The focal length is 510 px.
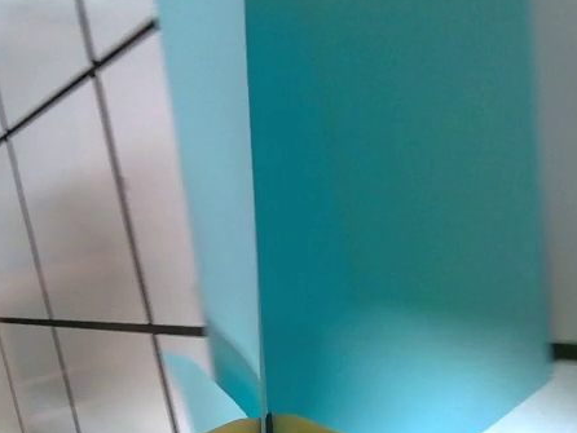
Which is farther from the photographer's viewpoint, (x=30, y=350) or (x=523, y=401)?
(x=30, y=350)

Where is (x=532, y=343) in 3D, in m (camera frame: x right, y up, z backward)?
(0.047, -0.025, -0.099)

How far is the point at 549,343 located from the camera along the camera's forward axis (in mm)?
97

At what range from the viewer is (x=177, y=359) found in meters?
0.184

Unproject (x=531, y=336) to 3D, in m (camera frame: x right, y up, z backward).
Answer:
(0.047, -0.023, -0.100)

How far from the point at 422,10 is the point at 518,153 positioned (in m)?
0.034

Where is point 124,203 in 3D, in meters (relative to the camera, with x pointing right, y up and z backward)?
(-0.062, 0.005, -0.190)

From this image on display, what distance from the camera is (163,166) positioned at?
0.170 m

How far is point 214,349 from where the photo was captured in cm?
16.7

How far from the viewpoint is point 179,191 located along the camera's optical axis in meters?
0.167

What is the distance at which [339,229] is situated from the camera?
0.126 m

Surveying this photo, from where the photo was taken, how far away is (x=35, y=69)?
0.222 meters

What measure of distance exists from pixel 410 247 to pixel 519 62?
41 mm

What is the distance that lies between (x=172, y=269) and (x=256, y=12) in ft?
0.290

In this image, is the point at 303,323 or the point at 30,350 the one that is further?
the point at 30,350

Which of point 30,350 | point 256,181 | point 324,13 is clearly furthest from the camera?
point 30,350

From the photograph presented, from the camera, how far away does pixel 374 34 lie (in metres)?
0.112

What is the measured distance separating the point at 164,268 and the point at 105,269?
0.146ft

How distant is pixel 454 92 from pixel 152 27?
0.102 meters

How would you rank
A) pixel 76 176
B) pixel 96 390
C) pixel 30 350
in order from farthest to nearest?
pixel 30 350
pixel 96 390
pixel 76 176

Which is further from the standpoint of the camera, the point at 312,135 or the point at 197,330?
the point at 197,330

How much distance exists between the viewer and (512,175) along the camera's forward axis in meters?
0.098
